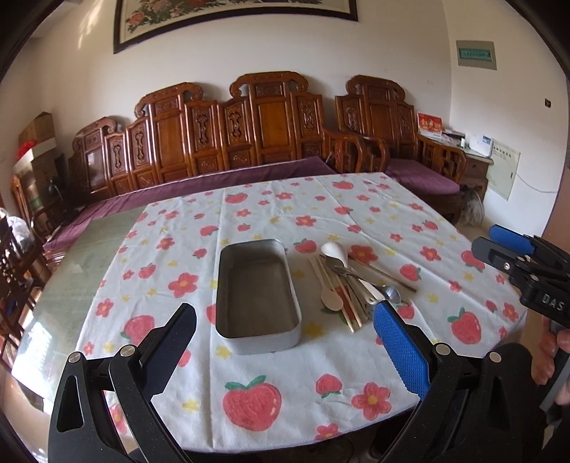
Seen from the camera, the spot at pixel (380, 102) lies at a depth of 1283mm.
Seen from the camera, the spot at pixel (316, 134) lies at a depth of 1351mm.
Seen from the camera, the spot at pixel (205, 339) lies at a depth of 315mm.
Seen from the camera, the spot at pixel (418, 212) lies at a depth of 598mm.
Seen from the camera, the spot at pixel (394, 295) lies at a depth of 357mm.
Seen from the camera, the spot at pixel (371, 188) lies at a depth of 741mm.
